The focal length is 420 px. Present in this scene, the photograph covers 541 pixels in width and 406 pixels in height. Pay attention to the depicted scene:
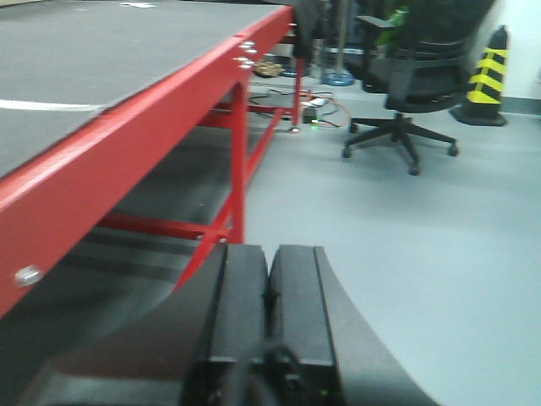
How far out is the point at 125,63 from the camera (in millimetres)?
818

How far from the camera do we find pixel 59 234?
0.43 metres

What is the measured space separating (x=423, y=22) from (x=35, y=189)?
1.83m

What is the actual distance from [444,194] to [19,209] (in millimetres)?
1882

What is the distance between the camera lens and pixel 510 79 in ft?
9.65

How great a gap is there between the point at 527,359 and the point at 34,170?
128.8cm

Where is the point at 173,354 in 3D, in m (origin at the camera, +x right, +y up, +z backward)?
(-0.015, -0.029, -0.071)

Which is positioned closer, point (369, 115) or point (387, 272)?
point (387, 272)

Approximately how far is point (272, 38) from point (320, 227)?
0.73m

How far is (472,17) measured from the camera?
1.92 m

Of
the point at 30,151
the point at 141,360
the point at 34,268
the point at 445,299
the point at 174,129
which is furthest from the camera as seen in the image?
the point at 445,299

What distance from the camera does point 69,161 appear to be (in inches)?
17.49

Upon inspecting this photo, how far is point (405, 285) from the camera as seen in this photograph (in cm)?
139.7

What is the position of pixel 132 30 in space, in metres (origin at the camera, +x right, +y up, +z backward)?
(-0.359, 0.412, -1.165)

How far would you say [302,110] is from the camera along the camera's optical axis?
283.2 centimetres

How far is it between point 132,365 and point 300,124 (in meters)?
2.65

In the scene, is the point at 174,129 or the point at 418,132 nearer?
the point at 174,129

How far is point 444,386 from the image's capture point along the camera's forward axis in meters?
1.08

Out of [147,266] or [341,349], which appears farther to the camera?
[147,266]

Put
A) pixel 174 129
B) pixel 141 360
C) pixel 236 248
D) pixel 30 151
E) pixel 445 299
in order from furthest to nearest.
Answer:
pixel 445 299 → pixel 174 129 → pixel 30 151 → pixel 236 248 → pixel 141 360

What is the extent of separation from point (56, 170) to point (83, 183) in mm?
45

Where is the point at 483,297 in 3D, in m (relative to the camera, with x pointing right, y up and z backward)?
(0.694, -0.366, -1.367)

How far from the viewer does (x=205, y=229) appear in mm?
1364
